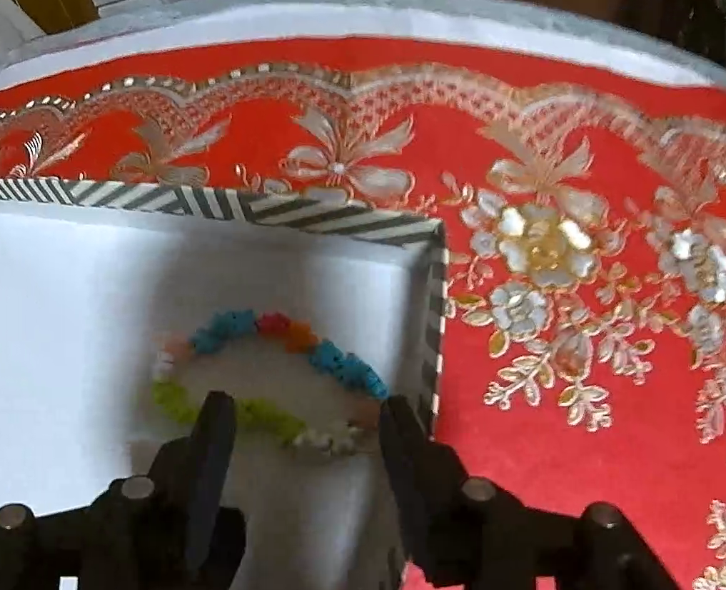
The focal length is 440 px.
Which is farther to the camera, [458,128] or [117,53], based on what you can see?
[117,53]

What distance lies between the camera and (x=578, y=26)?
0.29 m

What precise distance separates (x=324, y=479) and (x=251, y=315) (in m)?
0.07

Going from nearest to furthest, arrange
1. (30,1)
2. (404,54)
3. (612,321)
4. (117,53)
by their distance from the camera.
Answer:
(612,321), (404,54), (117,53), (30,1)

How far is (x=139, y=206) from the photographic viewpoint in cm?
18.1

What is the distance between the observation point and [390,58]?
0.26m

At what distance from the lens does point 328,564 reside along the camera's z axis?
0.446 feet

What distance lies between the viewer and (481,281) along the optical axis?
18.9 cm

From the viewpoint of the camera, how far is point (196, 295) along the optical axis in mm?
181

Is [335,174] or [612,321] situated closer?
[612,321]

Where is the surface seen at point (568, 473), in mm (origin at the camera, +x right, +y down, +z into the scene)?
(84, 70, 151)

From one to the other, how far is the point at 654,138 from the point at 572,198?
107 millimetres

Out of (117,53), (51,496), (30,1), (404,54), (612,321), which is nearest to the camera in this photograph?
(51,496)

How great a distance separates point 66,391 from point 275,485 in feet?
0.35

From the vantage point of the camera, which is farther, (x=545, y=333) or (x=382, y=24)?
(x=382, y=24)

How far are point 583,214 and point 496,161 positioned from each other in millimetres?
55

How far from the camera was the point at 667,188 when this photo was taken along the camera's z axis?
0.21 metres

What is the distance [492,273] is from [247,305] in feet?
0.35

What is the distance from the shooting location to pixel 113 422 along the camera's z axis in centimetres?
15.7

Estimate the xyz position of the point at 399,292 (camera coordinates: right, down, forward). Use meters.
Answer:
(0.015, -0.001, 0.181)

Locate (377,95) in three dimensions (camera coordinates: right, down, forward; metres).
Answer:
(0.012, -0.120, 0.245)

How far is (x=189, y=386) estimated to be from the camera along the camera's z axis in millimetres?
163

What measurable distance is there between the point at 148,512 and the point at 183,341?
0.367ft
